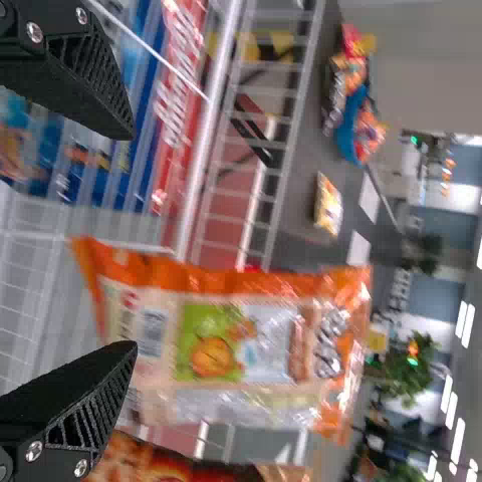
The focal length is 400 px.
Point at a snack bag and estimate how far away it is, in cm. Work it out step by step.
Pixel: (247, 348)
Edge pixels: (99, 328), (361, 357)
Size in pixels = sqrt((361 - 99)**2 + (357 - 328)**2) = 264 px
Real size ~ 20.5 cm
Depth = focal length * real size / size in pixels = 400 * 20.5 / 264 = 31.1 cm
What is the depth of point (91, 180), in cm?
35.4
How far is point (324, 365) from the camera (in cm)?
31.1
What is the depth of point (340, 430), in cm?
34.6
